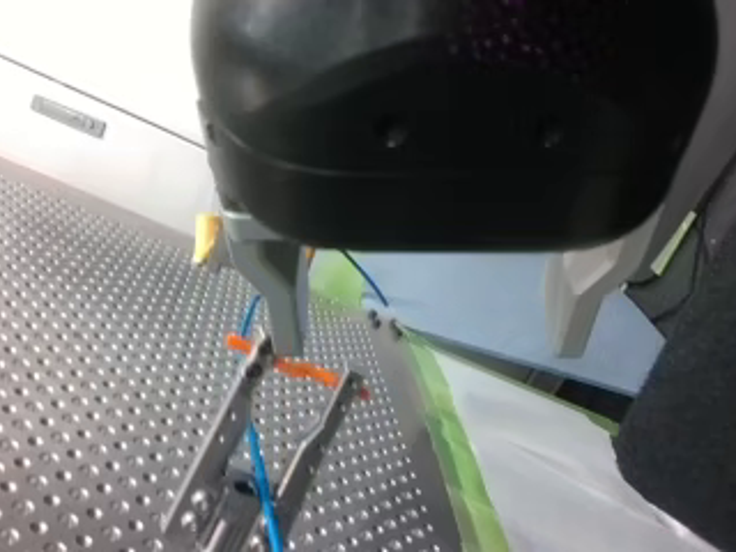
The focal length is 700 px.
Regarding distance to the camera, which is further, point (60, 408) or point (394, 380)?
point (394, 380)

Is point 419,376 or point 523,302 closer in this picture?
point 419,376

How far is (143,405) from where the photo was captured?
43.5cm

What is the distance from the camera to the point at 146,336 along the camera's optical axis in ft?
1.714

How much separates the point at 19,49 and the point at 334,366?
2.765ft

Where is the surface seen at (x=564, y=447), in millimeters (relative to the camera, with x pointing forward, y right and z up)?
(758, 215, -188)

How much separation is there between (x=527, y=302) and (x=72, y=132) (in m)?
0.794

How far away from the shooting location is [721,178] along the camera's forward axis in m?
1.217

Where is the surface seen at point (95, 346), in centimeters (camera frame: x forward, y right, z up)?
(47.7, -18.5, -4.8)

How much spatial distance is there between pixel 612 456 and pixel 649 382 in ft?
0.322

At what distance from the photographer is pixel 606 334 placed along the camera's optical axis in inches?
43.30

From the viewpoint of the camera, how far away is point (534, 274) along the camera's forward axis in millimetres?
1213

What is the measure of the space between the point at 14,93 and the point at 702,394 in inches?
43.36

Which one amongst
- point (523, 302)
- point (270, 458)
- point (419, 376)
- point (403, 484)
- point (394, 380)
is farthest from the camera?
point (523, 302)

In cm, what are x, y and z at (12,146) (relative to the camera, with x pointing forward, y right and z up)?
(117.3, -58.6, 21.4)

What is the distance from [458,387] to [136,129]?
2.436 ft

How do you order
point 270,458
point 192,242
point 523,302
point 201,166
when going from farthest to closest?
point 201,166
point 523,302
point 192,242
point 270,458

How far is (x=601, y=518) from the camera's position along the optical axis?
64.0 centimetres

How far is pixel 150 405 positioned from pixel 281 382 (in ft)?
0.437

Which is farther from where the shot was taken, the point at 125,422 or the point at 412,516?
the point at 412,516

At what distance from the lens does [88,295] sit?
546 mm

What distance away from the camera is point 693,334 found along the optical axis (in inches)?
31.85

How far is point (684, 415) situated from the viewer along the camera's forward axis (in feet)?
2.551
